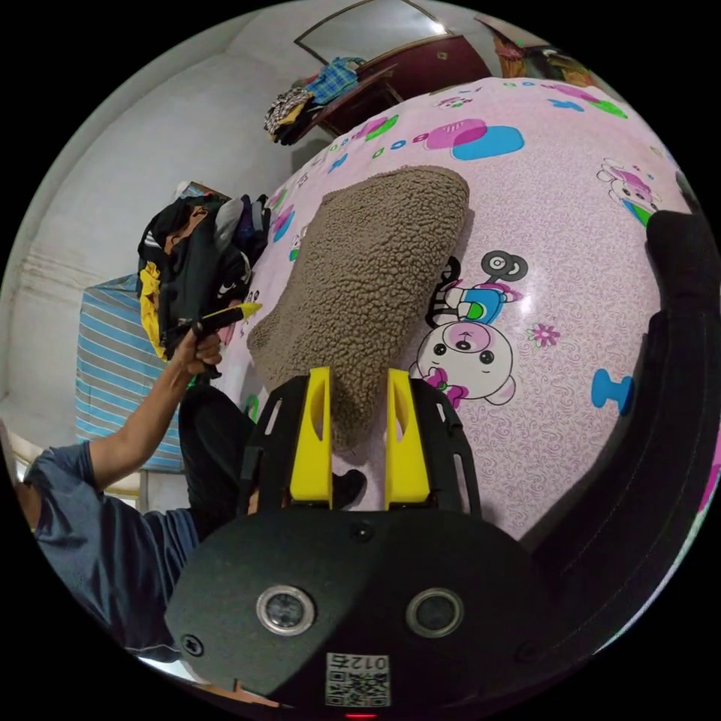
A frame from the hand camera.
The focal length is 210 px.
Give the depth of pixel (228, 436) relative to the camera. 0.382 m
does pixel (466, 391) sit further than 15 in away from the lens No
